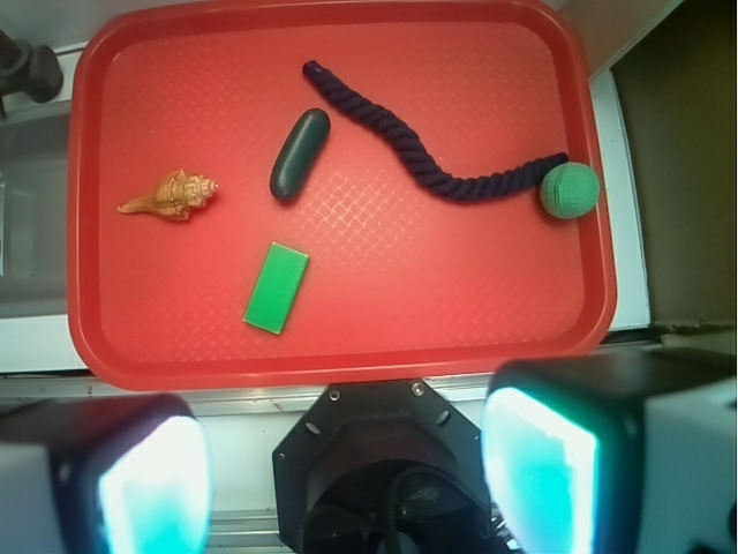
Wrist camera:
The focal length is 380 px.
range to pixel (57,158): 29 cm
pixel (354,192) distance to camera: 28 cm
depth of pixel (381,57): 29 cm
